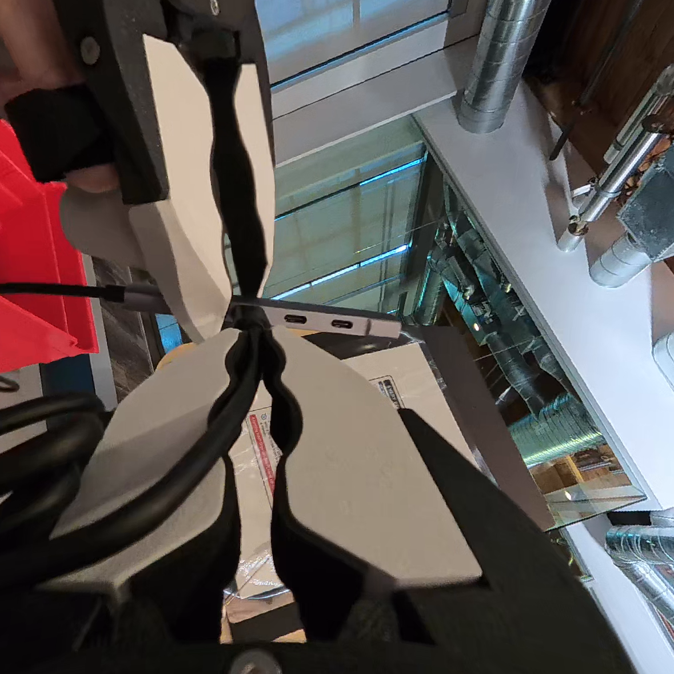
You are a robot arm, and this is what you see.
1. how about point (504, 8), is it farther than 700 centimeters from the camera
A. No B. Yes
A
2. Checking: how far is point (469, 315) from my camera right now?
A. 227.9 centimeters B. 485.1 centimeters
B
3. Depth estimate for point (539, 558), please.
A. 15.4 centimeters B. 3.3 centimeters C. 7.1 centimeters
C
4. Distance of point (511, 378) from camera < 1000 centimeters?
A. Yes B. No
A
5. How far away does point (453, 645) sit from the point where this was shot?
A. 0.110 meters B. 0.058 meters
B
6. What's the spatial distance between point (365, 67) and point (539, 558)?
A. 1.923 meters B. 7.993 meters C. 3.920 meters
C
